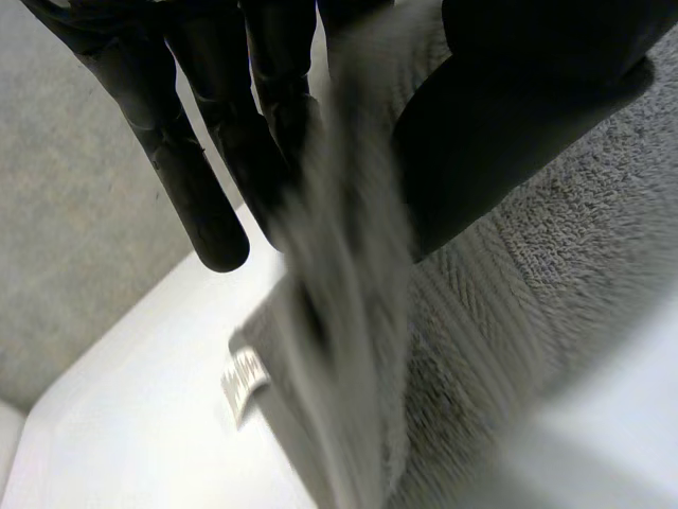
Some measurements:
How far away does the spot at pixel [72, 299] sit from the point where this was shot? 0.609 m
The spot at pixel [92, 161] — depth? 0.591 m
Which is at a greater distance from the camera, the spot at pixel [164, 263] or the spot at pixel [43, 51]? The spot at pixel [164, 263]
